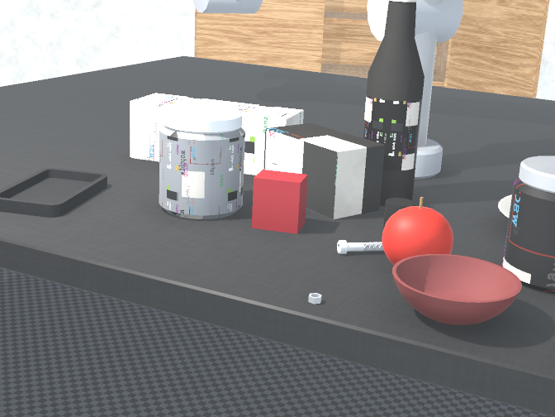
- Need the farther of the surface at [492, 65] and the box at pixel [329, 167] from the camera.
- the surface at [492, 65]
- Please estimate how far the block at pixel [279, 201] lies from the tray at pixel [49, 192]. (in cm) Say it as you would aloud.
- twenty-six centimetres
- Estimate how far from the lens the surface at [246, 68] is. (in cm) Say it as you would aloud.
- one hundred eighty-five centimetres
- Along the viewing direction, how far away is the bottle at pixel [396, 100], in cm? Say it as you would aloud.
- eighty-seven centimetres
- What's the z-distance of the block at pixel [279, 201] from the camera, in cm? Say it as you would aloud.
- eighty centimetres
- am i right that the surface at [64, 312] is further from camera than the tray at pixel [49, 192]
- yes
- What depth does the camera see the surface at [439, 313] at, in cm? Say it as you would aloud.
- sixty-one centimetres
